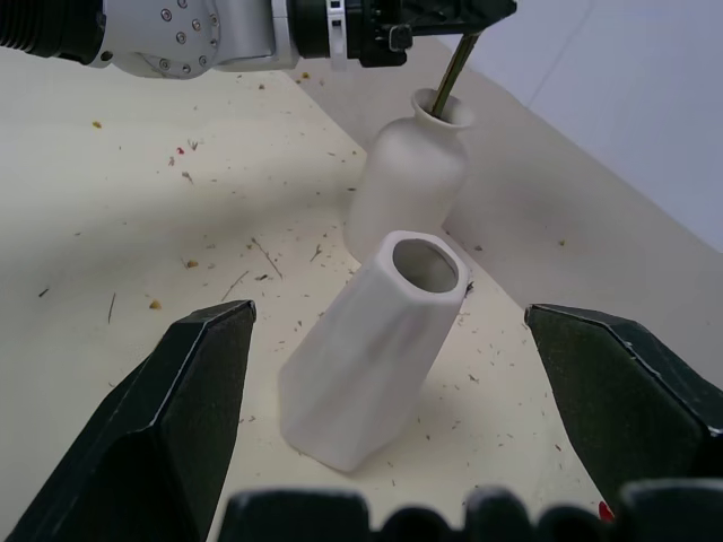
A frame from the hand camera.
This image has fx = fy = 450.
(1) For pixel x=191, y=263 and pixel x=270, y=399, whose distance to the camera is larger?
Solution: pixel x=191, y=263
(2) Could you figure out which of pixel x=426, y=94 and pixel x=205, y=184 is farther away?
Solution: pixel x=205, y=184
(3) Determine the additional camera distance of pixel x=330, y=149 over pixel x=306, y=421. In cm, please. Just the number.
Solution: 24.3
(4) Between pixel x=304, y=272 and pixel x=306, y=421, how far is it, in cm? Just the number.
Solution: 14.3
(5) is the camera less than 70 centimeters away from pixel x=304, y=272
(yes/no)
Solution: Yes.
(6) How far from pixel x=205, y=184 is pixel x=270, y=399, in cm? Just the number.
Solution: 20.1
